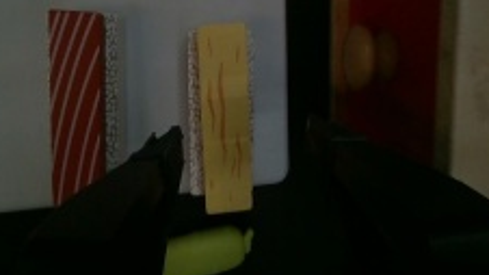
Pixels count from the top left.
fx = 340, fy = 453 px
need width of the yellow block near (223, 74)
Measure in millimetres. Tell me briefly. In reality, the yellow block near (223, 74) is 26 millimetres wide.
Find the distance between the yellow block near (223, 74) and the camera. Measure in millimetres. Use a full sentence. The yellow block near (223, 74) appears at a camera distance of 182 millimetres.
